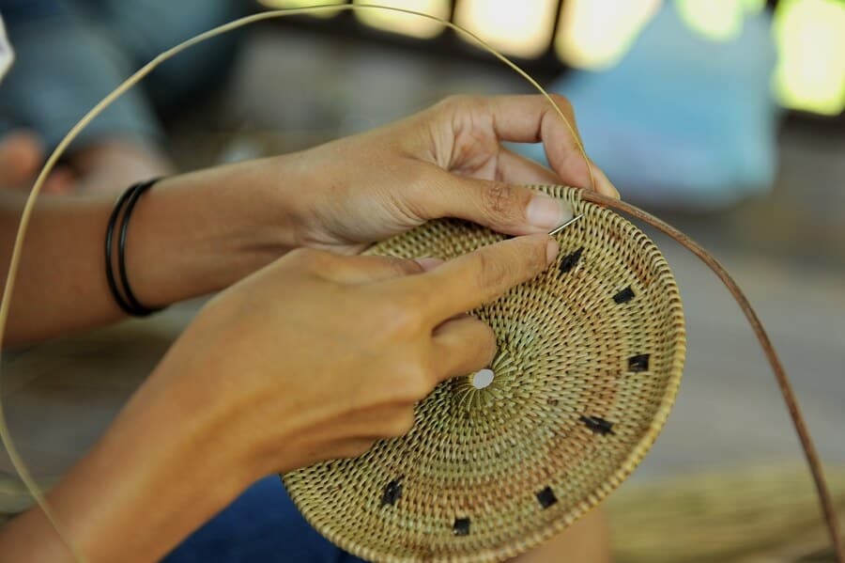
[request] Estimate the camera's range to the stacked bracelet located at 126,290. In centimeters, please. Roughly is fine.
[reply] 63 cm
